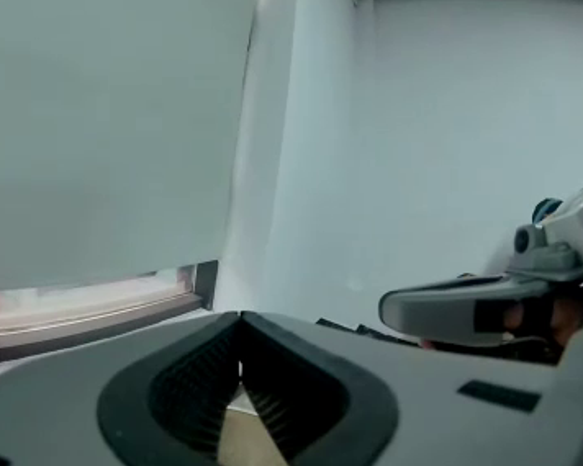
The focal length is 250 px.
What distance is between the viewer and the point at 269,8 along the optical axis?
853 millimetres

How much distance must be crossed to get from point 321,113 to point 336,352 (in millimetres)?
1286

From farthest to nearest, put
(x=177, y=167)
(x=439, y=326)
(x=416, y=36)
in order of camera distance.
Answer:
(x=416, y=36) → (x=177, y=167) → (x=439, y=326)

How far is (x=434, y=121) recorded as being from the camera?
5.030 ft

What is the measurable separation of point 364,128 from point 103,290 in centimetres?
186.9

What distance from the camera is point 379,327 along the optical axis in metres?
1.823

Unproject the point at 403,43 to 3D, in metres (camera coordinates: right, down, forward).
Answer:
(0.911, -1.368, 1.508)

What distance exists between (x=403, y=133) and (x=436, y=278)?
39.84 inches

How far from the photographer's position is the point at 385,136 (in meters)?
1.667

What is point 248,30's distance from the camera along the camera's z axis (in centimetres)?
85.3

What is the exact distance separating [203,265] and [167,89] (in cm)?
78.5

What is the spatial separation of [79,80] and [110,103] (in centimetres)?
10.4

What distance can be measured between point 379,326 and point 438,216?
2.859 ft

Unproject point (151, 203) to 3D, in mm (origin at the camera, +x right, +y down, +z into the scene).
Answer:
(-432, -84, 684)

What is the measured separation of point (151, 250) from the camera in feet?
2.374

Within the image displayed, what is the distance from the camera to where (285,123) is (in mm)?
902

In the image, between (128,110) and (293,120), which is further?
(293,120)

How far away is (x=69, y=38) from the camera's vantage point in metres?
0.330

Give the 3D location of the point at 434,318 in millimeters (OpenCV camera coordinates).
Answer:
(89, 54, 148)

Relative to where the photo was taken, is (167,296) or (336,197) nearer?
(167,296)

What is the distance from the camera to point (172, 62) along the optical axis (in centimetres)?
60.9

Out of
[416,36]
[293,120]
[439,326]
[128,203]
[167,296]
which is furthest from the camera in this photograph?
[416,36]
